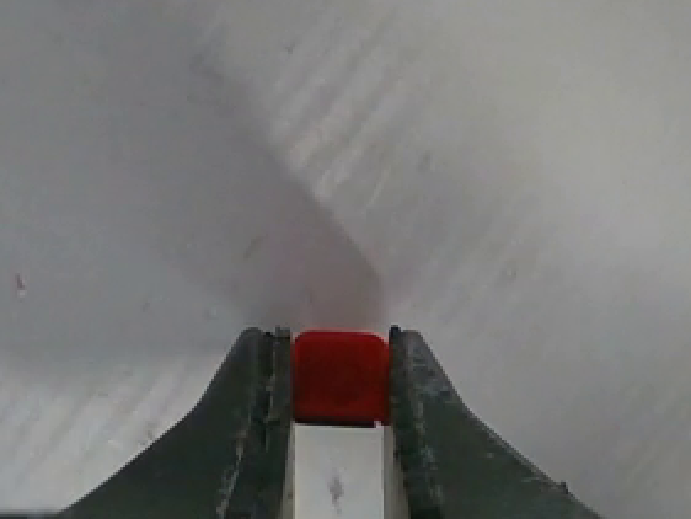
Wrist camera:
**The spot at pixel [286, 13]: less than 9 centimeters from camera?**
no

**Find the depth of the spot at pixel [525, 507].**
~8.0 centimeters

**Work out how far the spot at pixel [451, 170] is from the camera's viewpoint.**
~15.2 centimeters

**which one closer to camera, the spot at pixel [675, 387] or the spot at pixel [134, 412]?**
the spot at pixel [134, 412]

